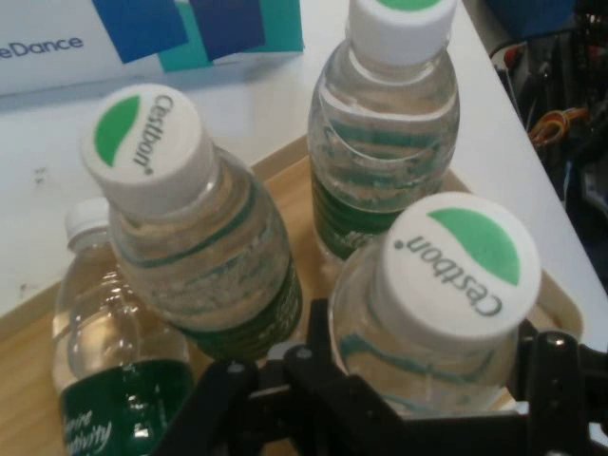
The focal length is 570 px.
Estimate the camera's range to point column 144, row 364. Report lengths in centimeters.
25.5 cm.

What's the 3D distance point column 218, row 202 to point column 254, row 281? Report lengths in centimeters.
4.5 cm.

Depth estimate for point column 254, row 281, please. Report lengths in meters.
0.207 m.

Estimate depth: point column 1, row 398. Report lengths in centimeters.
30.7 cm.

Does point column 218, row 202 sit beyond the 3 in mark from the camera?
Yep.

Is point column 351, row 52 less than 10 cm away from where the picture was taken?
Nope.

